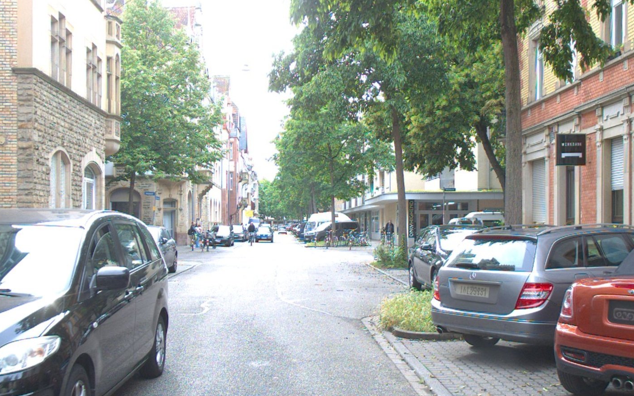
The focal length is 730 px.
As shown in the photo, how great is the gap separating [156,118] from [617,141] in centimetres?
2633

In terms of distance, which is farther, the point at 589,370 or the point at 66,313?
the point at 589,370

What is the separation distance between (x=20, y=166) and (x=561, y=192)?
15337 mm

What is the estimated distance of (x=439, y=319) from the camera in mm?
8388

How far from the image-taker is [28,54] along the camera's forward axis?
19.9 meters

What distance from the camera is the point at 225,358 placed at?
817cm

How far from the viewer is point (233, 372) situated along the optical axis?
741 cm

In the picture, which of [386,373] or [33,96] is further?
[33,96]

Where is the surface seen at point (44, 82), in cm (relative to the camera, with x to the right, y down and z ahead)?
(-779, -314, 2076)

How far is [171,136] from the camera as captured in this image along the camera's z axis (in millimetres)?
45644

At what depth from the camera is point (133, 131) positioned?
3865 centimetres

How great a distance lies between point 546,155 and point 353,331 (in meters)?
14.4

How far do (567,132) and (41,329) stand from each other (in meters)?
19.2

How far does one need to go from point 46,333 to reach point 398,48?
9553mm

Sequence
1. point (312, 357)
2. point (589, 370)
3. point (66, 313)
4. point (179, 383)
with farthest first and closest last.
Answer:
point (312, 357) → point (179, 383) → point (589, 370) → point (66, 313)

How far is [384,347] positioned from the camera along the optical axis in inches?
356

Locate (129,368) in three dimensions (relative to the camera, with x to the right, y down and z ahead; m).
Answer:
(-1.59, 1.38, 6.11)

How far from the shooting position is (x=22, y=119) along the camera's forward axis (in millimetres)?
19799

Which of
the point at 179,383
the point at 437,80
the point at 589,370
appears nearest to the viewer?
the point at 589,370

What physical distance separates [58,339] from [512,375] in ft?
15.2

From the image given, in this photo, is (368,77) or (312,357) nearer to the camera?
(312,357)

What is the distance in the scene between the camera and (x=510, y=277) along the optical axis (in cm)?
765

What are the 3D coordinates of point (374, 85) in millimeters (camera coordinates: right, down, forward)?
(1846, -3434, 23519)
